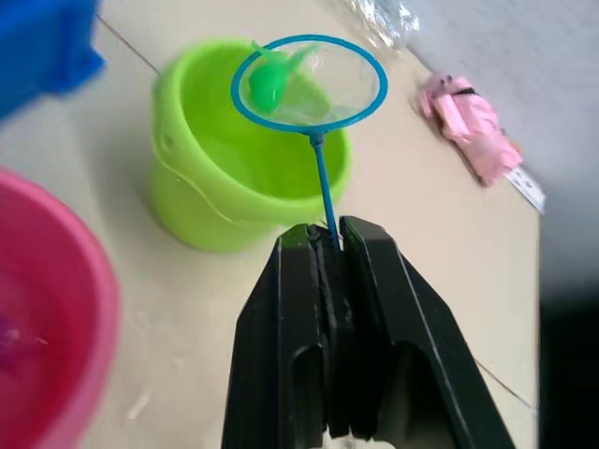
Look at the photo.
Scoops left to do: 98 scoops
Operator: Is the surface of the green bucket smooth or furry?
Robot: Smooth
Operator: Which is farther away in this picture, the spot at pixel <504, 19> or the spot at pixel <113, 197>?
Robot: spot at pixel <504, 19>
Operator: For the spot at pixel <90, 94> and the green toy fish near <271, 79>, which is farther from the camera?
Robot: spot at pixel <90, 94>
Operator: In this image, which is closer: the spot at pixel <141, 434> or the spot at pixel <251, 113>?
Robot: spot at pixel <251, 113>
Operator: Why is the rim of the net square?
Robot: It isn't square; the rim is round.
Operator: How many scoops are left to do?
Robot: 98 scoops
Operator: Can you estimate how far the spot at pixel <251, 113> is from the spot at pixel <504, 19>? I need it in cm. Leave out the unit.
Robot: 54.3
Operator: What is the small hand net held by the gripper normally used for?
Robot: It is used for scooping things up, such as fish out of water.
